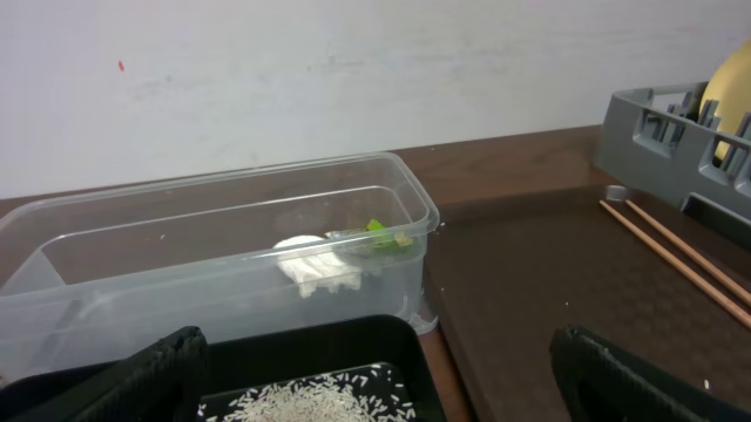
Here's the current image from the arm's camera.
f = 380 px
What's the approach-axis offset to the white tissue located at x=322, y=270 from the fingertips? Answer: 145mm.
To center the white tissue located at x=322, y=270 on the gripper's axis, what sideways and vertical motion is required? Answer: 38mm left and 78mm down.
